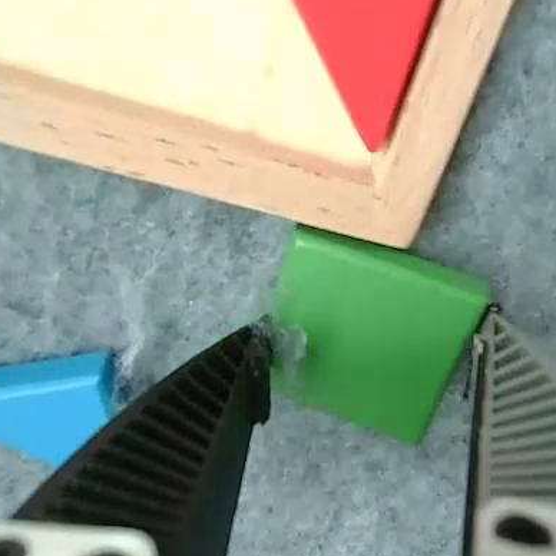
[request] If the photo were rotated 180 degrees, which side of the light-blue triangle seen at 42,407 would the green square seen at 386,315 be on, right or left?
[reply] Left
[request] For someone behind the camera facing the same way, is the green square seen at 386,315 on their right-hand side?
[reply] Yes
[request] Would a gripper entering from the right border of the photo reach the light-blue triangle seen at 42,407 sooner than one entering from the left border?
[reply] No
